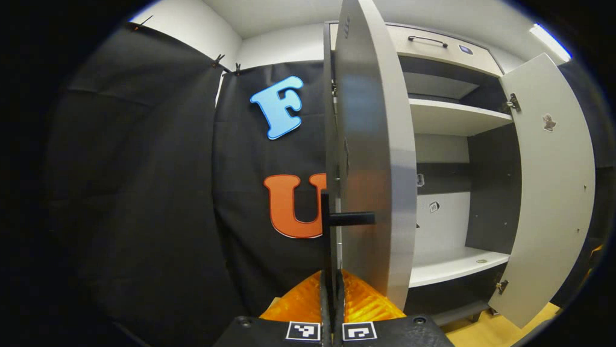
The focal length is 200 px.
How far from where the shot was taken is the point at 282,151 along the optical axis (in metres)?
0.781

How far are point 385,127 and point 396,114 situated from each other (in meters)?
0.012

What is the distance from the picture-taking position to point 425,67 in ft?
1.169

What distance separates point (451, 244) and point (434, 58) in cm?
66.6

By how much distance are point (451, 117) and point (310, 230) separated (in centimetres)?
65.2

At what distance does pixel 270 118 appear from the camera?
2.651 ft

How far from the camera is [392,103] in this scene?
4.21 inches

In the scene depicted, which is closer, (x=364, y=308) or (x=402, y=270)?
(x=364, y=308)

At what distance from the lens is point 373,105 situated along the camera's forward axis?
0.429ft

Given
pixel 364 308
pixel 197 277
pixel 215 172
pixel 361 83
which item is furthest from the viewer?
pixel 215 172

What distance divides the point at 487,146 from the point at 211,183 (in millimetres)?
1046

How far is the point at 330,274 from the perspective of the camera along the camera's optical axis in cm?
11.3

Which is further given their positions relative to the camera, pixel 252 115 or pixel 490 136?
pixel 252 115

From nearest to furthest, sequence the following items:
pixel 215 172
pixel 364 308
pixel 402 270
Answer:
pixel 364 308, pixel 402 270, pixel 215 172

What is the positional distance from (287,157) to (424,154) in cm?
51.2

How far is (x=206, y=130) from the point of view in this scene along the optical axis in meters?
0.751

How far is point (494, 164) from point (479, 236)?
27.7cm

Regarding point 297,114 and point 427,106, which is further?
point 297,114

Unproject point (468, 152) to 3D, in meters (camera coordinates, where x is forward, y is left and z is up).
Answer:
(0.507, -0.561, 0.101)

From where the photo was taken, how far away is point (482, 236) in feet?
1.297

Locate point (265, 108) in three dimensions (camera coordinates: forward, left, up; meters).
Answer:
(0.818, 0.199, 0.334)

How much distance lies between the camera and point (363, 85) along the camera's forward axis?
0.153 m

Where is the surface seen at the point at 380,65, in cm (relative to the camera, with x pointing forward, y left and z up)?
(11.0, -4.7, 8.9)
